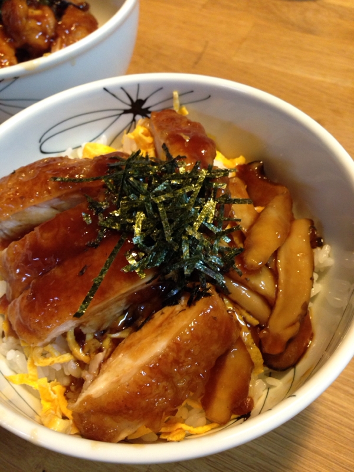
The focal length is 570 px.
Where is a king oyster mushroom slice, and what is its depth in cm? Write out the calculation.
Position in the image: (290, 288)
Edge pixels: (276, 353), (305, 218)
Apparent size = √((305 − 276)² + (353 − 218)²) = 138 px
Real size ≈ 5.2 cm
Depth = focal length × real size ÷ apparent size = 570 × 5.2 ÷ 138 = 21.5 cm
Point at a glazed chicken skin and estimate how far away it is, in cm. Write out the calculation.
Position in the image: (156, 370)
Edge pixels: (81, 433), (225, 310)
Apparent size = √((225 − 81)² + (433 − 310)²) = 189 px
Real size ≈ 6.2 cm
Depth = focal length × real size ÷ apparent size = 570 × 6.2 ÷ 189 = 18.7 cm
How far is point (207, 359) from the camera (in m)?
0.191
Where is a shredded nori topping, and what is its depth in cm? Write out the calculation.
Position in the image: (167, 223)
Edge pixels: (53, 179), (238, 271)
Apparent size = √((238 − 53)² + (271 − 179)²) = 207 px
Real size ≈ 7.4 cm
Depth = focal length × real size ÷ apparent size = 570 × 7.4 ÷ 207 = 20.4 cm
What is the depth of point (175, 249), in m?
0.198
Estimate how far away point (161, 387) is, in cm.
18.4
